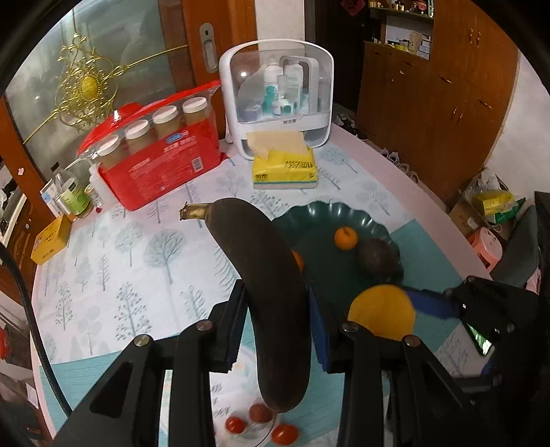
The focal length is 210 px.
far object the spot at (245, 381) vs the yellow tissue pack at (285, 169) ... The yellow tissue pack at (285, 169)
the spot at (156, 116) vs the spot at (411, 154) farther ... The spot at (411, 154)
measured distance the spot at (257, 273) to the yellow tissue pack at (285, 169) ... 33.2 centimeters
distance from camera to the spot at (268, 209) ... 41.0 centimeters
